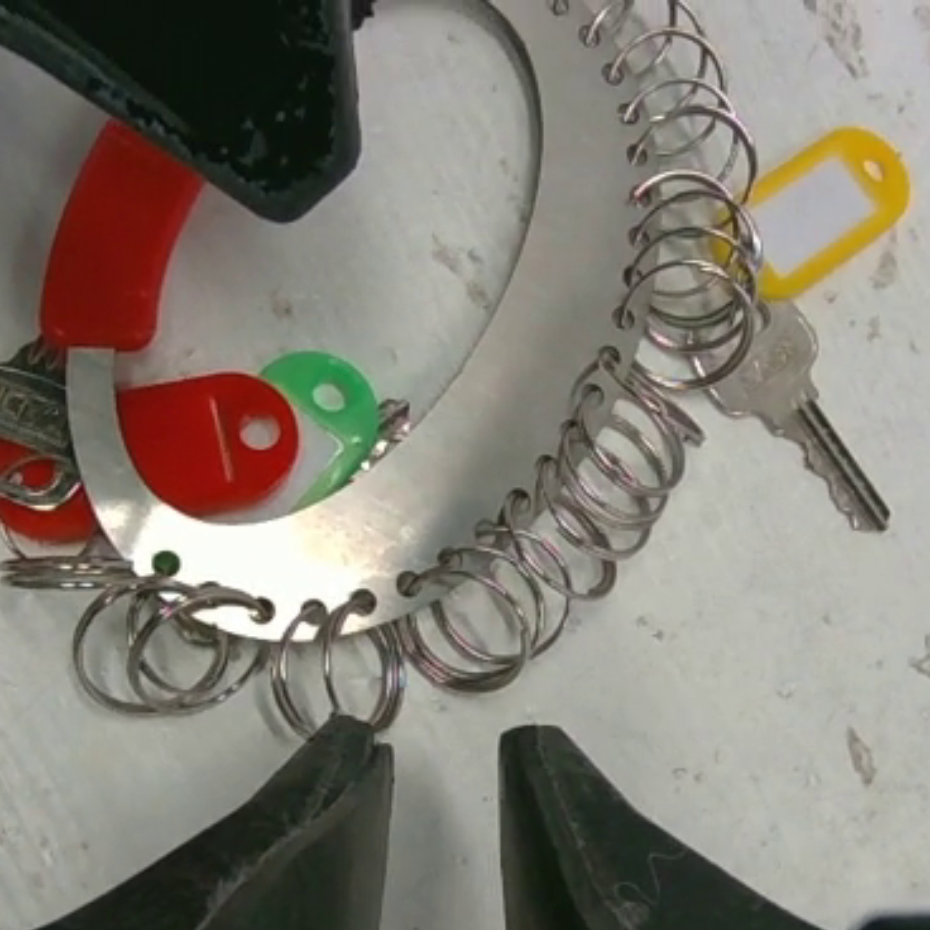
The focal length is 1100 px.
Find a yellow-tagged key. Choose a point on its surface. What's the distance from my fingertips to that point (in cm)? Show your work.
Where the fingertips would meet: pixel (439, 739), depth ~ 14.9 cm
Yellow-tagged key: pixel (830, 200), depth ~ 21.3 cm
Ahead = object depth - fingertip depth = 21.3 - 14.9 = 6.4 cm
Right of the fingertips ~ 7.5 cm
Down from the fingertips ~ -9.7 cm
Total distance = sqrt(ahead**2 + right**2 + down**2) = sqrt(6.4**2 + 7.5**2 + (-9.7)**2) = 13.8 cm
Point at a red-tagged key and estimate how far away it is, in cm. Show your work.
Pixel: (205, 428)
Edges: (133, 458), (298, 431)
Apparent span = sqrt((298 - 133)**2 + (458 - 431)**2) = 167 px
Physical span ~ 2.6 cm
Distance from the camera = focal length * physical span / apparent span = 1100 * 2.6 / 167 = 17.1 cm
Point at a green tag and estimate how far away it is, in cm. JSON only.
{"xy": [317, 380], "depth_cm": 18.2}
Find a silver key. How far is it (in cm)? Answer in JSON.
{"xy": [772, 392], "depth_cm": 20.6}
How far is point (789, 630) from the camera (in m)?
0.203
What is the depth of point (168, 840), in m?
0.172
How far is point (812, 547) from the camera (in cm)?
20.6
